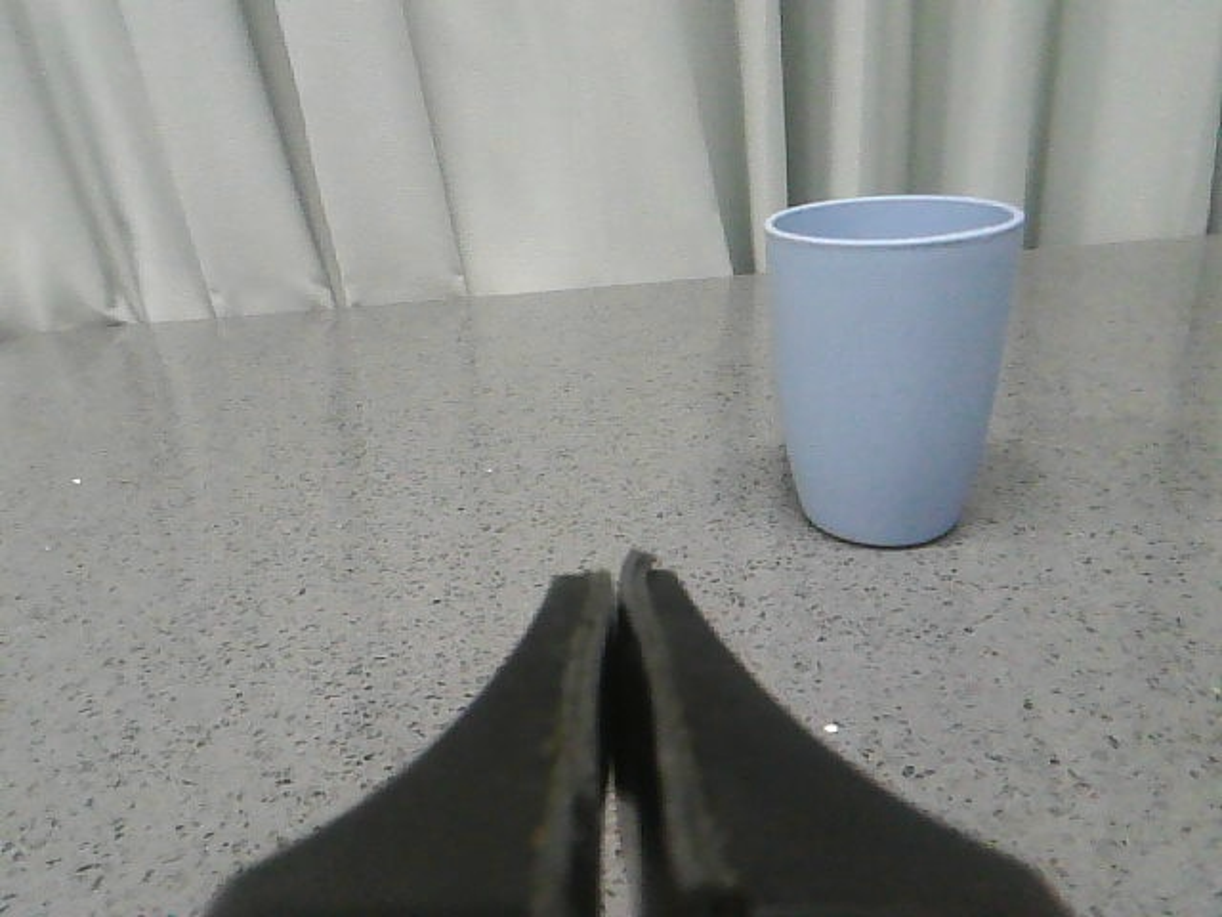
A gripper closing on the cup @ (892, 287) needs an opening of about 7 cm.
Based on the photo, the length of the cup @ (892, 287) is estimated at 12 cm.
